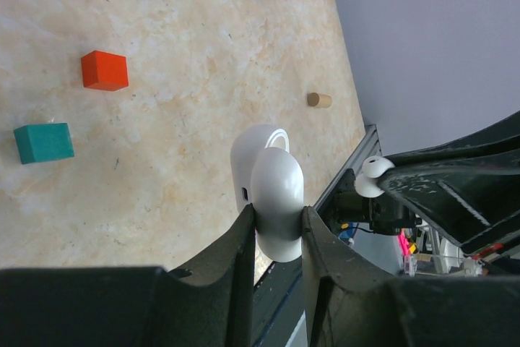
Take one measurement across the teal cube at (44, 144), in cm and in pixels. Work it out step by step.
Physical size ≈ 2.5 cm
Edge pixels: (41, 124), (47, 160)
Size in the image = √((47 - 41)² + (160 - 124)²) = 36 px
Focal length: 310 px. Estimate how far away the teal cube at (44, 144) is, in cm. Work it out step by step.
Depth = focal length · physical size / size in the image = 310 · 2.5 / 36 = 21.5 cm
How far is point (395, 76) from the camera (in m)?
0.727
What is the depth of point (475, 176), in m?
0.185
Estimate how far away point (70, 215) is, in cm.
24.5
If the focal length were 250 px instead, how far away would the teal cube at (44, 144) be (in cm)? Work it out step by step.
Depth = focal length · physical size / size in the image = 250 · 2.5 / 36 = 17.4 cm
